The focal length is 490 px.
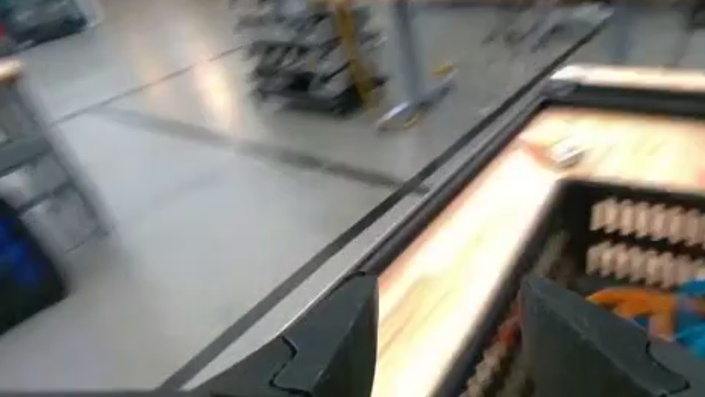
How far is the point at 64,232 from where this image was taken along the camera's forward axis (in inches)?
102.92

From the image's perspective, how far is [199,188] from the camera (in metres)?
2.74

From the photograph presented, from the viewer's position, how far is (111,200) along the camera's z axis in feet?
9.38

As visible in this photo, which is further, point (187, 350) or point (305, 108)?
point (305, 108)

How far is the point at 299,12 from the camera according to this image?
290.4cm

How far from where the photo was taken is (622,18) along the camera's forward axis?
197.5cm

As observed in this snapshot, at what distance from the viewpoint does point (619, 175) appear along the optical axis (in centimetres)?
56.7

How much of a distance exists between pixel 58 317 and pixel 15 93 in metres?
0.95

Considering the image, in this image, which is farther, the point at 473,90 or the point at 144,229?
the point at 473,90

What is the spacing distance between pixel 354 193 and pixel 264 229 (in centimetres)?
44.7

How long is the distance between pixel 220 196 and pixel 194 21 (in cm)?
397.3

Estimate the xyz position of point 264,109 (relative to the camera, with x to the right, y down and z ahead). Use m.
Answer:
(-0.608, -0.623, 3.579)

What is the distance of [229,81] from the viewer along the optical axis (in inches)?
170.63

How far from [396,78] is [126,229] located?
77.24 inches

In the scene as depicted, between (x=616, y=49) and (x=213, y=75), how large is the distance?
3.47 meters

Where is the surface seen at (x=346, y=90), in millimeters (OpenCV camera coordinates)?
(-30, -689, 3182)

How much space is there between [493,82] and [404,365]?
3.06m

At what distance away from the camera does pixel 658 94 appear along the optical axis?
691 mm

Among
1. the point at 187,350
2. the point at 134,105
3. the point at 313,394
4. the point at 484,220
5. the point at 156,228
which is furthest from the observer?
the point at 134,105

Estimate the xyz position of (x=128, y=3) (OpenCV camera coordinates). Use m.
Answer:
(-2.750, -2.406, 6.462)

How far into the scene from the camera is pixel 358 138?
2.88 metres

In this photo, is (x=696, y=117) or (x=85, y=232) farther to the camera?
(x=85, y=232)

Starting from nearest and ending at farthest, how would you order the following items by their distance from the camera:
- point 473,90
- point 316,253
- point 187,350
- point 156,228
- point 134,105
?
point 187,350 < point 316,253 < point 156,228 < point 473,90 < point 134,105
